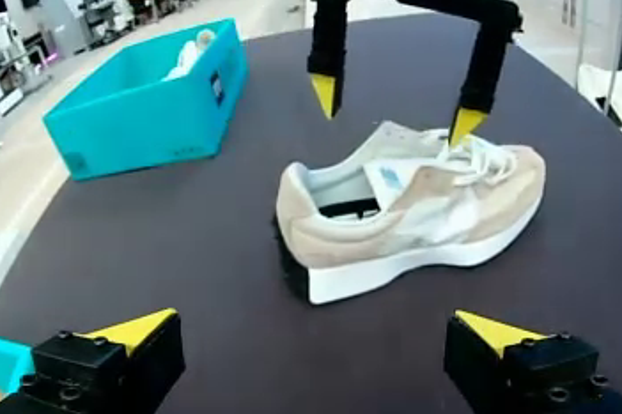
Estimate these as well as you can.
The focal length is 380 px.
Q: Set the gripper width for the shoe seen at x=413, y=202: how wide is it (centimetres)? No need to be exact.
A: Around 13 cm, I'd say.
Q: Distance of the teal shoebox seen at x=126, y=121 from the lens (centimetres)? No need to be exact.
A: Close to 52 cm.
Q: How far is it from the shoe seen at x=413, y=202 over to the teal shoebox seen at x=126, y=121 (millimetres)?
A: Somewhere around 452 mm.
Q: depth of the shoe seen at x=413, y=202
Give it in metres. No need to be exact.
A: Depth: 0.29 m.
